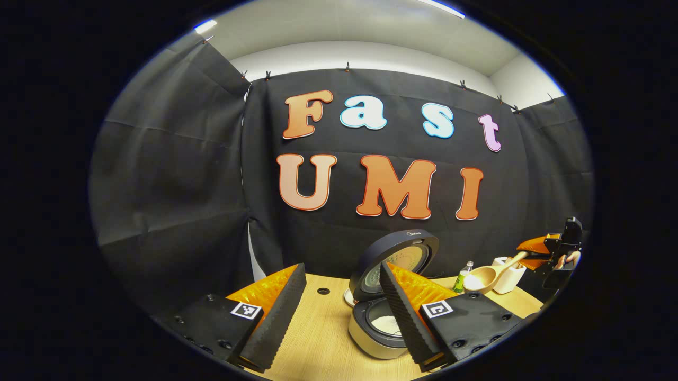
camera-nearest of point <452, 129> and point <440, 292>	Point <440, 292>.
distance from camera to point <455, 227>	28.9 inches.
depth to point <405, 149>	30.0 inches.
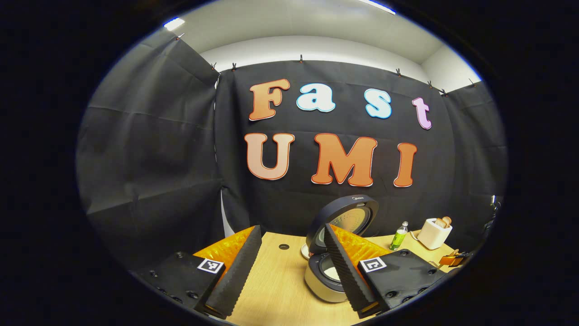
camera-nearest of point <233, 187> and point <390, 254>	Point <390, 254>.
distance from camera to point <173, 179>	22.8 inches.
depth to point <404, 115>	26.9 inches.
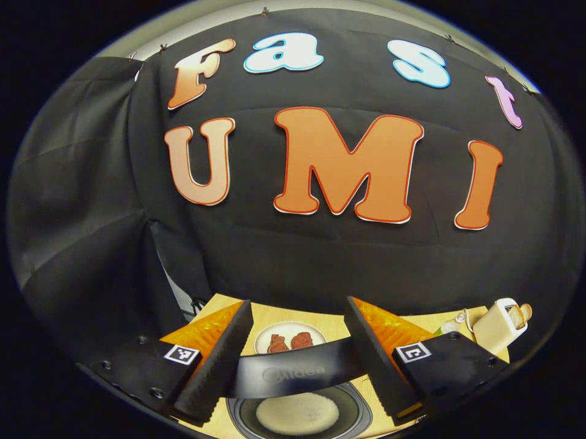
distance from camera to point <184, 182>	24.8 inches.
depth to point <261, 240>	23.9 inches.
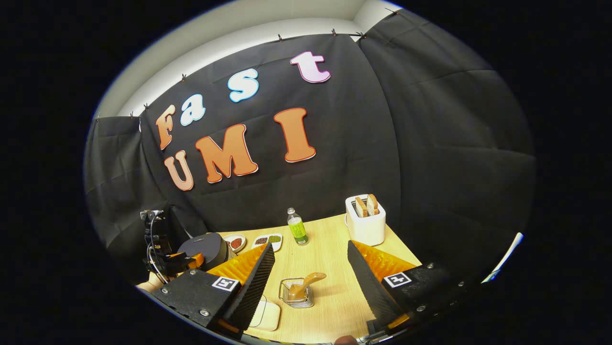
distance from camera to point <359, 217>	18.3 inches.
depth to point <371, 104>	27.9 inches.
